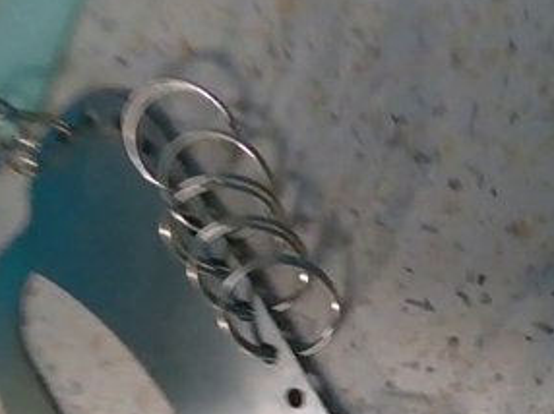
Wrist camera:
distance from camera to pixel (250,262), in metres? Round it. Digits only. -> 0.15
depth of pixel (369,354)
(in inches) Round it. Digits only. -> 6
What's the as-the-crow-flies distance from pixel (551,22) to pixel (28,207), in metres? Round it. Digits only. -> 0.12
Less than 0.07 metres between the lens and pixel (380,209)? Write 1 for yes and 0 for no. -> 0
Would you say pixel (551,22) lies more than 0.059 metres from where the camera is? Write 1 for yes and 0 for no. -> 1
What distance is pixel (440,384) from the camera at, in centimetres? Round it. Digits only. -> 14
